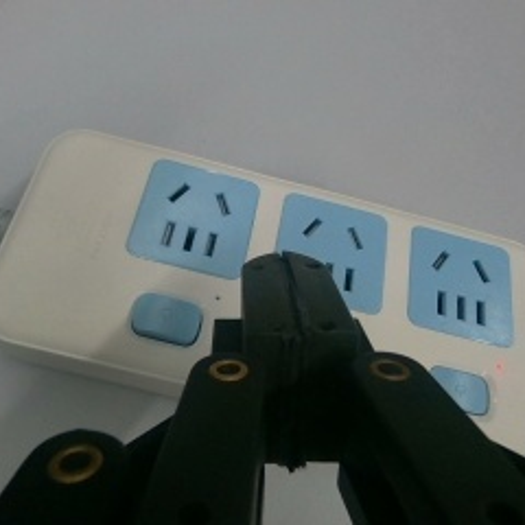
Up or down in the image: which way must the blue switch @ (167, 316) move to reach the power strip?
1) down 2) up
2
Which way sideways should the blue switch move so that it sits halfway across the photo horizontally?
1) left 2) right
2
Do you think the blue switch is too wide for the gripper fingers if they open to 0.03 meters?
1) No 2) Yes
1
Would the power strip need to be nudged right or left to be horizontally centred in the image?
1) left 2) right
2
